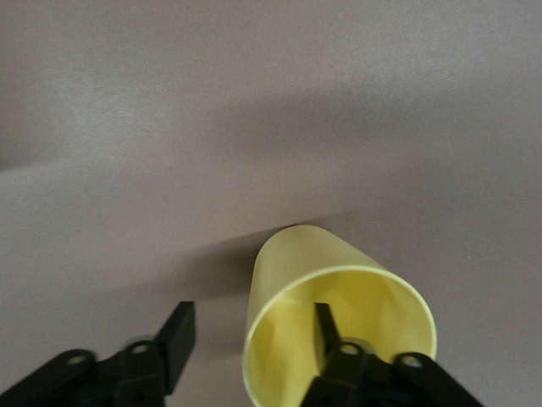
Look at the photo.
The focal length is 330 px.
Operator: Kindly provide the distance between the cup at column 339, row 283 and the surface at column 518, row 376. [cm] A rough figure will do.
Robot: 17 cm
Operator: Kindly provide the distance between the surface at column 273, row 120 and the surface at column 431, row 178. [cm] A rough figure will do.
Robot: 10 cm
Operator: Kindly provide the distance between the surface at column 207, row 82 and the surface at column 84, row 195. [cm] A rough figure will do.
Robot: 9 cm
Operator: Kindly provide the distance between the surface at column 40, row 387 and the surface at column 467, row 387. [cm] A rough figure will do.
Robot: 27 cm
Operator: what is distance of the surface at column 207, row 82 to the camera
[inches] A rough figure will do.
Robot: 7 in
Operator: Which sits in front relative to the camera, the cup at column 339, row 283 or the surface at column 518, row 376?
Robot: The cup at column 339, row 283
